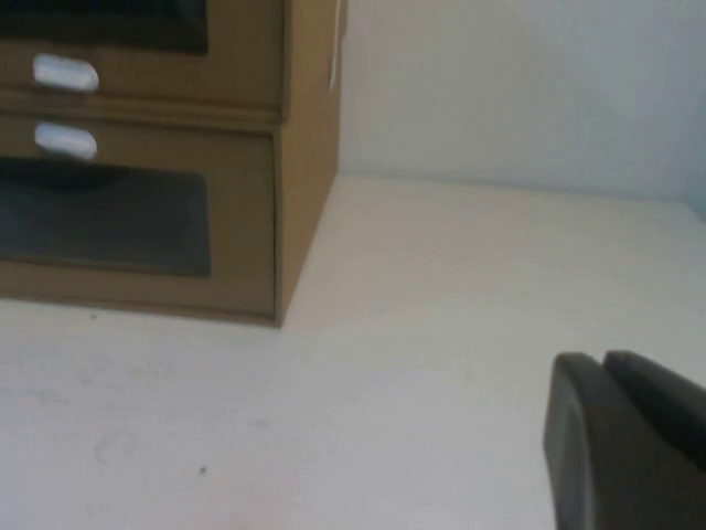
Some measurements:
[request] How far apart are point x=653, y=213 and point x=261, y=275 in real space, point to point in m?
[reply] 0.456 m
[request] Do you think point x=653, y=213 or point x=107, y=84 is closer to the camera?
[reply] Point x=107, y=84
[request] How far does point x=261, y=275 lie from the point of view of this shot in m?
[reply] 0.470 m
[request] Report the point-to-point distance between point x=185, y=261 and point x=532, y=403. In m, please.
[reply] 0.251 m
[request] What's the depth to point x=532, y=403 in m?
[reply] 0.414 m
[request] Could you figure out which of point x=386, y=33 and point x=182, y=319 is farther away?
[reply] Point x=386, y=33
